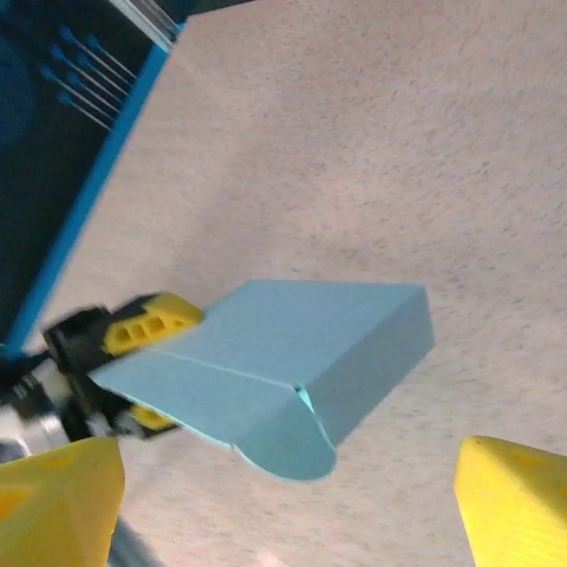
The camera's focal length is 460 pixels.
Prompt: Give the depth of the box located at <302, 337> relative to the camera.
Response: 9.6 in.

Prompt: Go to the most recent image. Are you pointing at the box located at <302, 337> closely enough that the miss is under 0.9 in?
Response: No.

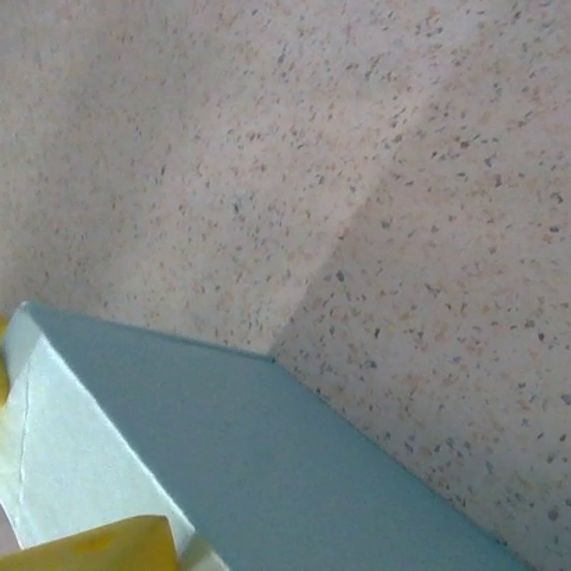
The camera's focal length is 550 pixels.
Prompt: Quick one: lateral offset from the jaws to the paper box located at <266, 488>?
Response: 0.9 in to the left.

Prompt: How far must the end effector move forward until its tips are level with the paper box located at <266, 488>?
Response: 1.0 in.

